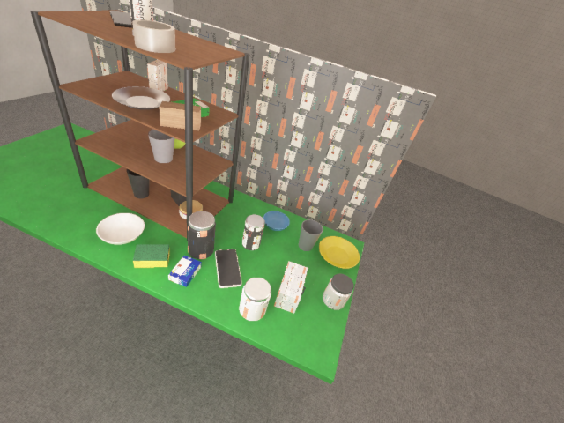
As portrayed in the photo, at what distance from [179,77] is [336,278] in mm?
1114

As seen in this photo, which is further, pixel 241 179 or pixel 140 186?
pixel 241 179

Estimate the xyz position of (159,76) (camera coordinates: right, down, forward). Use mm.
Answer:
(-402, -443, 951)

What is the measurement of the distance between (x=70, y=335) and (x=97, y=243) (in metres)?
0.964

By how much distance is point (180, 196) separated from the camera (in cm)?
110.4

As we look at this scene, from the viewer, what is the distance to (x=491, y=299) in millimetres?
2341

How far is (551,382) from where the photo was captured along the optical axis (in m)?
1.890

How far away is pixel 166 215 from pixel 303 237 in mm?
515

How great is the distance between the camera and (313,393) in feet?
5.108

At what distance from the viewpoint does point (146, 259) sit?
0.886 metres

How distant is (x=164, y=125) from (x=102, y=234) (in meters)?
0.425

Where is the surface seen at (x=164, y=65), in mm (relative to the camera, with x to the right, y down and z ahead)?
(-390, -484, 964)

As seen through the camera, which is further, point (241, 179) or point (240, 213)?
point (241, 179)

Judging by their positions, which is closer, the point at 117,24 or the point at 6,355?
the point at 117,24

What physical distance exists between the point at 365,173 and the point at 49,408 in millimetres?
1744

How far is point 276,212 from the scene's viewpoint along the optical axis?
3.915 ft

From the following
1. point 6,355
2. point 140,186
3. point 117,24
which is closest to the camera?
point 117,24

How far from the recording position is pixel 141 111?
862 mm

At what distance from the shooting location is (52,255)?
1.863m

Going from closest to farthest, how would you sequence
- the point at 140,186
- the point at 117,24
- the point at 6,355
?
1. the point at 117,24
2. the point at 140,186
3. the point at 6,355

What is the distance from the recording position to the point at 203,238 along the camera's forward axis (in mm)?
904

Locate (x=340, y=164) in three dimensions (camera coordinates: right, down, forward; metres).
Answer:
(0.257, -0.207, 1.274)

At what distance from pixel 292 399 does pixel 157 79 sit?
1.588m
